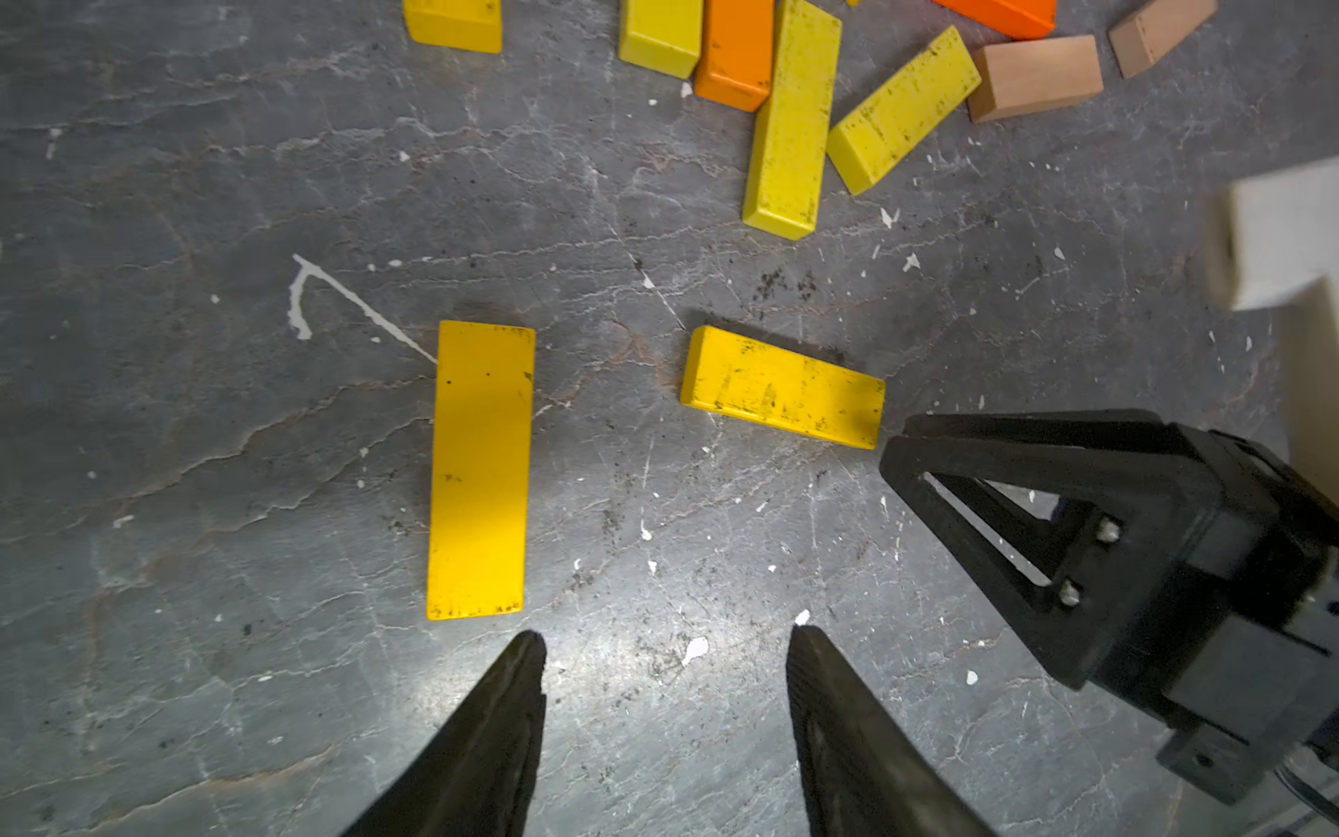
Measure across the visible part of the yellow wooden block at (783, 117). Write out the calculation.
True span ≈ 3.2 cm
Endpoints: (758, 114), (829, 124)
Apparent span = √((829 − 758)² + (124 − 114)²) = 72 px
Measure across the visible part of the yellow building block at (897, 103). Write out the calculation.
True span ≈ 3.0 cm
Endpoints: (882, 86), (925, 135)
Apparent span = √((925 − 882)² + (135 − 86)²) = 65 px
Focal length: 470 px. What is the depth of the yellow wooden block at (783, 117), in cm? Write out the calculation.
Depth = focal length × true span / apparent span = 470 × 3.2 / 72 = 20.9 cm
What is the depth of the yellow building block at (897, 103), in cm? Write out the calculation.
Depth = focal length × true span / apparent span = 470 × 3.0 / 65 = 21.7 cm
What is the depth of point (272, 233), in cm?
14.7
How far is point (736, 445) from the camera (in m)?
0.198
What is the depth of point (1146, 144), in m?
0.296
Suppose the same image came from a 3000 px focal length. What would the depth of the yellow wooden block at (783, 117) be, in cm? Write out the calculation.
Depth = focal length × true span / apparent span = 3000 × 3.2 / 72 = 133.3 cm
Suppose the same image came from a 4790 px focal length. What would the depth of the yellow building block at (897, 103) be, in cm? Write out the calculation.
Depth = focal length × true span / apparent span = 4790 × 3.0 / 65 = 221.1 cm
